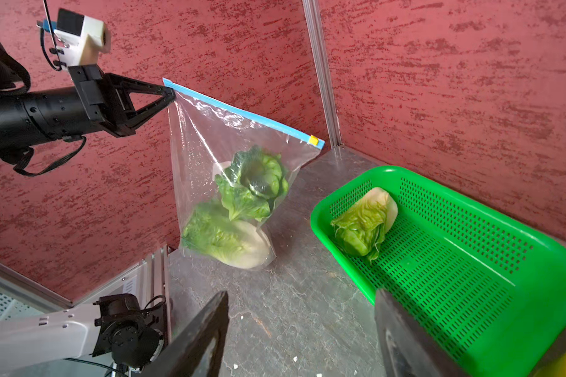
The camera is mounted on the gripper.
Input: To get my fingers lined up with the green basket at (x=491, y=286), which way and how far do I move sideways?
Output: right 34 centimetres
Input: if the hand moves 10 centimetres straight ahead, does it still fall short of the green basket
(yes/no)
Output: yes
